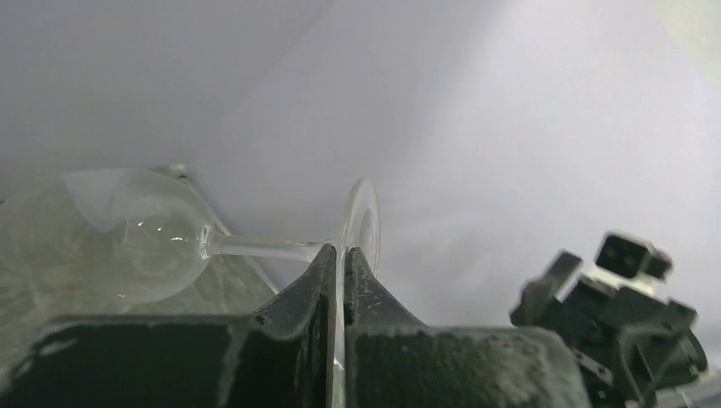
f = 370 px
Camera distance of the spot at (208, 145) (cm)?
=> 83.2 cm
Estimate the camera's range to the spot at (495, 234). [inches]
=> 28.5 in
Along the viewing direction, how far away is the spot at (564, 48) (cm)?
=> 62.0 cm
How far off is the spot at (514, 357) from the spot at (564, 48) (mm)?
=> 733 mm
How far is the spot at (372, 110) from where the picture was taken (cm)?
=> 72.2 cm
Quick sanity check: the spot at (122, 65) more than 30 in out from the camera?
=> no
